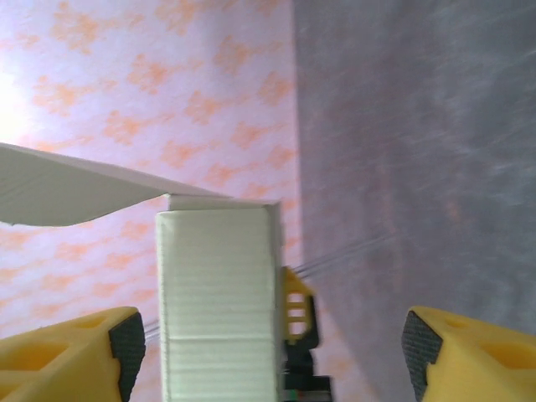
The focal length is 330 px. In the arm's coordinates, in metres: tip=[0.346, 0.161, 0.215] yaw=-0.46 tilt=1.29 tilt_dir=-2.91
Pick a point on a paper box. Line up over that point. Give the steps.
Paper box: at (219, 242)
Going straight down, the gripper lands: right of the picture
Error right in the picture: about -0.035 m
Error up in the picture: about -0.017 m
Picture right, in the arm's axes = (cos(yaw), sin(yaw)) = (cos(-0.46), sin(-0.46)) = (0.896, -0.444)
Picture up, in the arm's axes = (-sin(yaw), cos(yaw)) = (0.444, 0.896)
Move = error right * picture right + error up * picture up = -0.035 * (0.896, -0.444) + (-0.017) * (0.444, 0.896) = (-0.039, 0.000) m
Goal = tip + move = (0.346, 0.161) + (-0.039, 0.000) = (0.307, 0.161) m
Distance to move = sqrt((-0.039)^2 + 0.000^2) = 0.039 m
Lined up already (within 0.02 m)? 0.039 >= 0.02, so no
